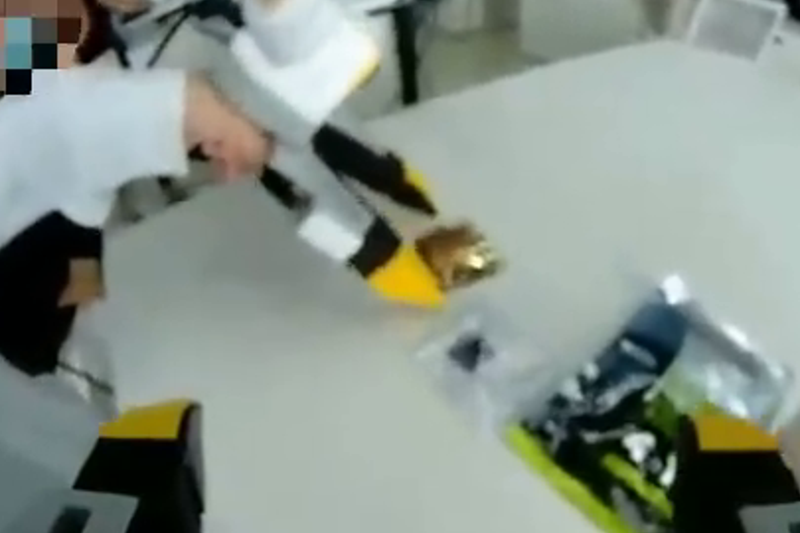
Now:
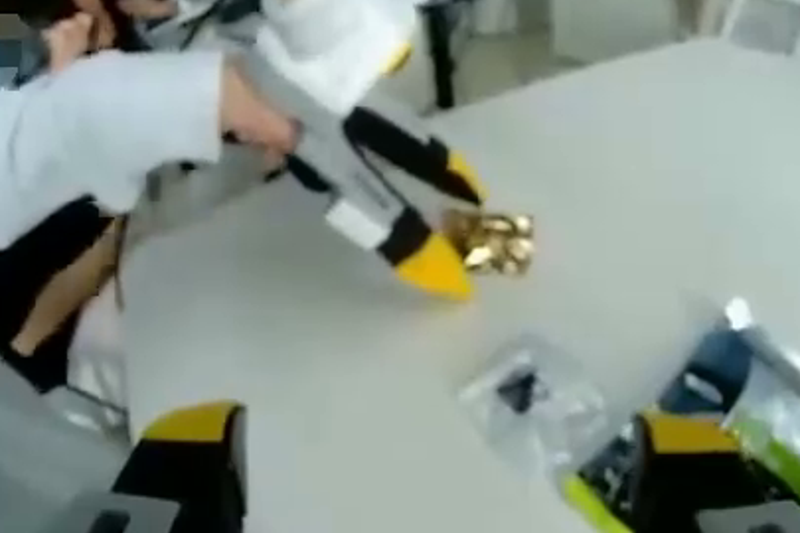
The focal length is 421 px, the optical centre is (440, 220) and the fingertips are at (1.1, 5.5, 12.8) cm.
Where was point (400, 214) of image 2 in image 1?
[371, 223]
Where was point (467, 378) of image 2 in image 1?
[421, 340]
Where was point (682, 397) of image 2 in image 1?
[617, 361]
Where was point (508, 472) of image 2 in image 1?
[457, 426]
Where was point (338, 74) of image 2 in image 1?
[313, 82]
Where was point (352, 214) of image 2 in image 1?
[325, 225]
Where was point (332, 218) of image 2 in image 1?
[305, 230]
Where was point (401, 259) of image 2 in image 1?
[372, 270]
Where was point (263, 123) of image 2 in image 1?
[233, 138]
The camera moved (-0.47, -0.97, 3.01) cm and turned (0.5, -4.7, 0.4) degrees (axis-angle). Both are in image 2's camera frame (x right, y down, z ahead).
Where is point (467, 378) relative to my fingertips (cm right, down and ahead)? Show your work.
Same point in image 1: (421, 340)
Lens distortion: too large to triangulate
Estimated depth ~ 21.0 cm
Right of the camera ~ 1.4 cm
Down from the camera ~ 8.3 cm
From the fingertips = (right, down, depth) - fingertips = (1.4, 8.3, 21.0) - (1.1, 5.5, 12.8) = (0.3, 2.8, 8.2) cm
If I closed now, would that point be between the fingertips? no
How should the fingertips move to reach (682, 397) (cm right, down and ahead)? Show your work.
Same point in image 1: (617, 361)
Lens distortion: too large to triangulate
Estimated depth ~ 17.6 cm
Right of the camera ~ 12.4 cm
Down from the camera ~ 9.1 cm
From the fingertips = (right, down, depth) - fingertips = (12.4, 9.1, 17.6) - (1.1, 5.5, 12.8) = (11.3, 3.6, 4.8) cm
If I closed now, would that point be between the fingertips? no
